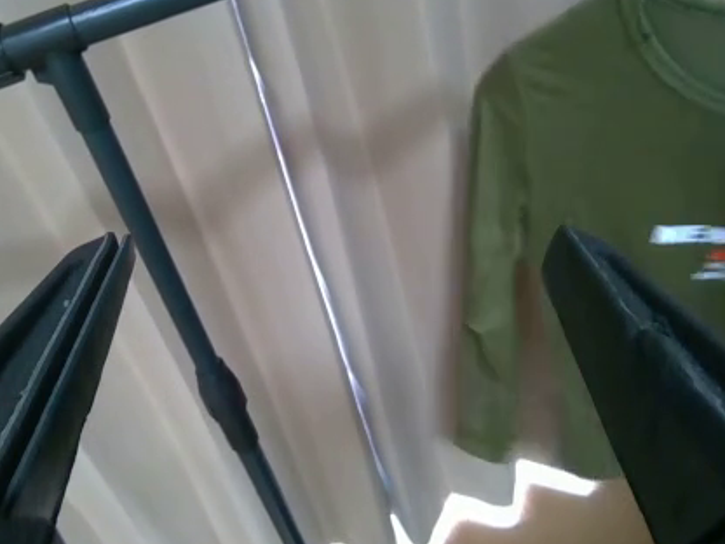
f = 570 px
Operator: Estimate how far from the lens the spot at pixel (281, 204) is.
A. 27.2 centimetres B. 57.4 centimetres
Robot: B.
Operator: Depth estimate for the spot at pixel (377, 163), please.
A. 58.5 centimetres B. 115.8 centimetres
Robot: A.
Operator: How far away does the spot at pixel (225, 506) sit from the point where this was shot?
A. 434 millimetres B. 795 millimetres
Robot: B.
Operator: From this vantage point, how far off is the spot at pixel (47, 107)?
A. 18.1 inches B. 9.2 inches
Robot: A.
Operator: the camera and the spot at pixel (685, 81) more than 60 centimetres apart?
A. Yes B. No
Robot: B.
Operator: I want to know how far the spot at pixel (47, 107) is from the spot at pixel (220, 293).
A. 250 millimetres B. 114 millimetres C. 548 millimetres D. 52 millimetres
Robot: A.
